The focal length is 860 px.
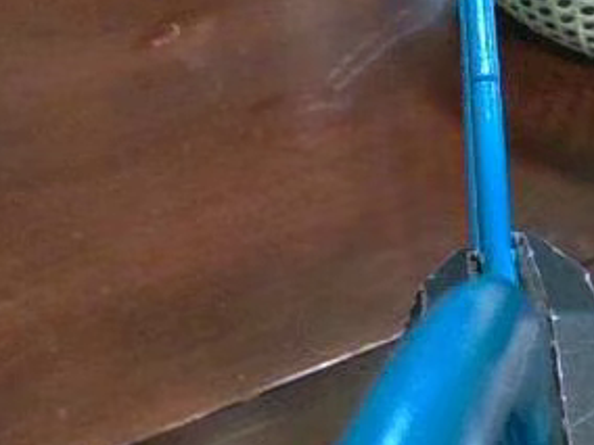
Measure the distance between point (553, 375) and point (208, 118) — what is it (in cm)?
26.8

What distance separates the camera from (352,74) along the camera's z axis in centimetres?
33.8

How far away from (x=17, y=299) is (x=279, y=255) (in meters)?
0.081

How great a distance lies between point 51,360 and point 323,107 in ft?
0.429

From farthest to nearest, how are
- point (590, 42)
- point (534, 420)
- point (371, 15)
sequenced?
point (371, 15) > point (590, 42) > point (534, 420)

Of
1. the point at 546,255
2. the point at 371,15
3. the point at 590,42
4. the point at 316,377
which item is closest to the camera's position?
the point at 546,255

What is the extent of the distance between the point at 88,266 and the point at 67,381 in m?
0.043

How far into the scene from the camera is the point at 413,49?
34.4 cm

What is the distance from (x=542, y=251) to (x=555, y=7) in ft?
0.766

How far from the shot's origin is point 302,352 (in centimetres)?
25.1

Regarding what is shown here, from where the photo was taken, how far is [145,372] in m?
0.256

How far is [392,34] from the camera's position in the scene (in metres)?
0.354

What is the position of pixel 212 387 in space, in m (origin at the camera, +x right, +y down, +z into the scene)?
(-0.022, 0.045, 0.249)

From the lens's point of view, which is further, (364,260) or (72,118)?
(72,118)

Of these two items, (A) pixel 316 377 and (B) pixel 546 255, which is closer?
(B) pixel 546 255

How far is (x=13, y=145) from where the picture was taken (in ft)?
1.120

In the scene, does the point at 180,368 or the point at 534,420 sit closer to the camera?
the point at 534,420

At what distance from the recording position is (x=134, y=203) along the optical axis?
30.7 centimetres

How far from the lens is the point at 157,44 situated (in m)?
0.376

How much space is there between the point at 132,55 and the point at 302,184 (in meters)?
0.117

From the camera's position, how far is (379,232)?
27.8 cm

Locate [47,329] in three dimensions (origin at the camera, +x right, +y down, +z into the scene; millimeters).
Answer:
(-73, 31, 274)

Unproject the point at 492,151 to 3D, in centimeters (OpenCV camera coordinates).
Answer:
(2.5, -0.9, 10.5)
